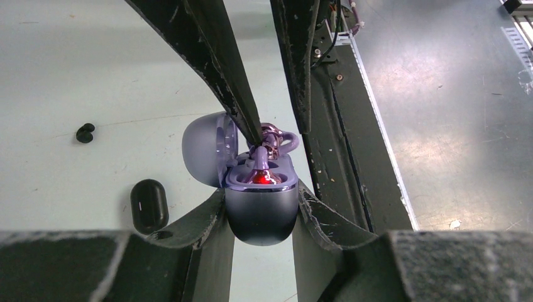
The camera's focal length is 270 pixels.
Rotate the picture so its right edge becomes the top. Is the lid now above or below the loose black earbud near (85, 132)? above
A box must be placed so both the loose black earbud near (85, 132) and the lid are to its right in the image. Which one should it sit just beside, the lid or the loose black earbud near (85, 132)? the loose black earbud
